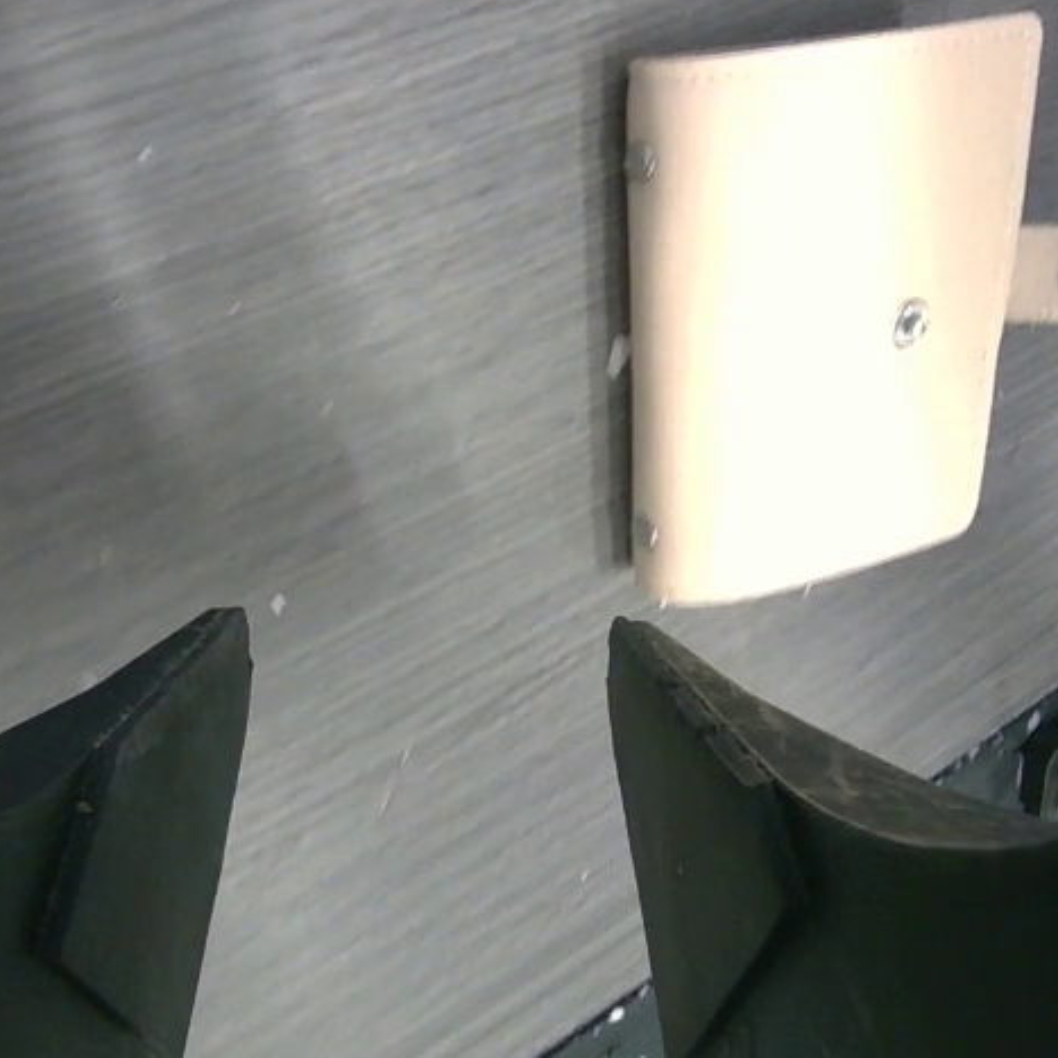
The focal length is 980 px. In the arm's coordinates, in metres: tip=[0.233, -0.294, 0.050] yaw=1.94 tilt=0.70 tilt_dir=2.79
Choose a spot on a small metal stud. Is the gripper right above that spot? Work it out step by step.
Small metal stud: at (911, 320)
Where the gripper would land: (327, 555)
Offset right in the picture ≈ 0.112 m
Offset up in the picture ≈ 0.038 m
Picture right, in the arm's axes = (cos(yaw), sin(yaw)) = (cos(1.94), sin(1.94)) = (-0.361, 0.933)
Picture up, in the arm's axes = (-sin(yaw), cos(yaw)) = (-0.933, -0.361)
Move = offset right * picture right + offset up * picture up = 0.112 * (-0.361, 0.933) + 0.038 * (-0.933, -0.361) = (-0.076, 0.091) m
Target = tip + move = (0.233, -0.294) + (-0.076, 0.091) = (0.157, -0.203) m
Distance to move = sqrt((-0.076)^2 + 0.091^2) = 0.119 m
Lined up (within 0.02 m)? 0.119 >= 0.02, so no
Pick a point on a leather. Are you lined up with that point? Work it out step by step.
Leather: at (825, 207)
Where the gripper would land: (327, 555)
Offset right in the picture ≈ 0.090 m
Offset up in the picture ≈ 0.060 m
Picture right, in the arm's axes = (cos(yaw), sin(yaw)) = (cos(1.94), sin(1.94)) = (-0.361, 0.933)
Picture up, in the arm's axes = (-sin(yaw), cos(yaw)) = (-0.933, -0.361)
Move = offset right * picture right + offset up * picture up = 0.090 * (-0.361, 0.933) + 0.060 * (-0.933, -0.361) = (-0.088, 0.062) m
Target = tip + move = (0.233, -0.294) + (-0.088, 0.062) = (0.145, -0.232) m
Distance to move = sqrt((-0.088)^2 + 0.062^2) = 0.108 m
Lined up (within 0.02 m)? 0.108 >= 0.02, so no
